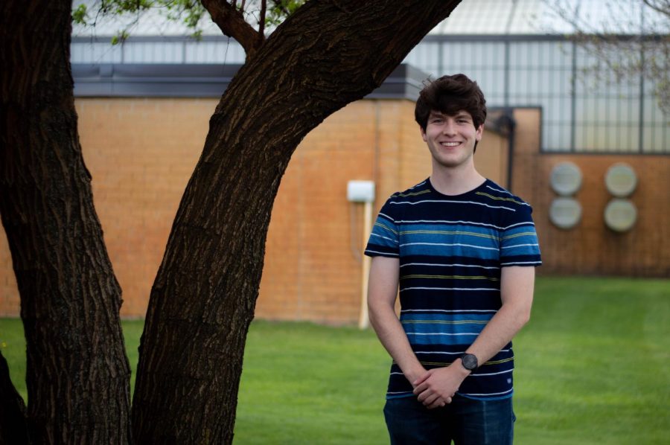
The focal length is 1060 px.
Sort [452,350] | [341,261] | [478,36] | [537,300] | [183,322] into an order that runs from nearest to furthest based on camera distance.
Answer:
[452,350]
[183,322]
[341,261]
[537,300]
[478,36]

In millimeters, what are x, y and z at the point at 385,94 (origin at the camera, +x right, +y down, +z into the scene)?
(639, -1609, 13312)

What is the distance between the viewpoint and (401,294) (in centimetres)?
328

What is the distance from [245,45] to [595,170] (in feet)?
75.4

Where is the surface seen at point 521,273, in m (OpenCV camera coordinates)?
(0.55, 0.15, 3.14)

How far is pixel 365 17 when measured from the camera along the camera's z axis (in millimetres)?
3799

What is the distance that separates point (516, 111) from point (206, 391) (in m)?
23.5

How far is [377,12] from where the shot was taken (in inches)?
149

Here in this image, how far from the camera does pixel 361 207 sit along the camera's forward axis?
13555 millimetres

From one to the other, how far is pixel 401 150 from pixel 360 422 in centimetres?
626

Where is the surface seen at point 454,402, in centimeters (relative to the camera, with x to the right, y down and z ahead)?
(35, 53, 314)

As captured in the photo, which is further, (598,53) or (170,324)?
(598,53)

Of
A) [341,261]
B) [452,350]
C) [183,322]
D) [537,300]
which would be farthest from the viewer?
[537,300]

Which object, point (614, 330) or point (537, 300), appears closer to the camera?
point (614, 330)

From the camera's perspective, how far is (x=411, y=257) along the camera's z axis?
3.21 meters

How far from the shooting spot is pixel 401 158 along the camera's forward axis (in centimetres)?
1352

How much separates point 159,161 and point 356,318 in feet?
11.0

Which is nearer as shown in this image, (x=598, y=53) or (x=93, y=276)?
(x=93, y=276)

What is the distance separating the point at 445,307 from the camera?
10.3 feet

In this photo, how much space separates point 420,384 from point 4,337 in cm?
961

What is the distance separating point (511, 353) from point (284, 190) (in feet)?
34.9

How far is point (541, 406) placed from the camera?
8.52m

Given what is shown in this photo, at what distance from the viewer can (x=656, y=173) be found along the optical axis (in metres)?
26.1
